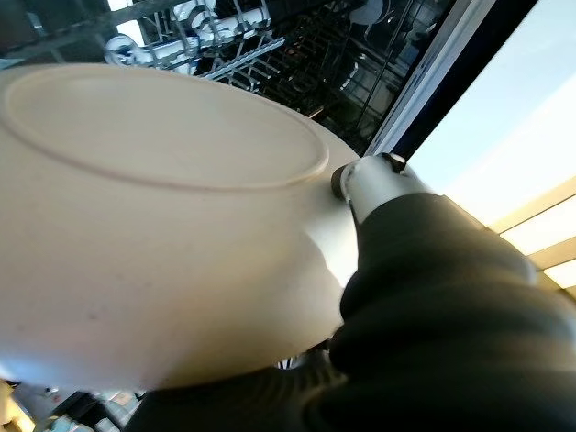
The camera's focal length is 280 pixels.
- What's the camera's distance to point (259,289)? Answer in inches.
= 3
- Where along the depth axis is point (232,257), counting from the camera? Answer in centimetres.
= 8
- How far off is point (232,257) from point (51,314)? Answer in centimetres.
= 4
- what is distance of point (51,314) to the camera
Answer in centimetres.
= 6
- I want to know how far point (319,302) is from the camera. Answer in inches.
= 3
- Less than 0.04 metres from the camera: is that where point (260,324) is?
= no
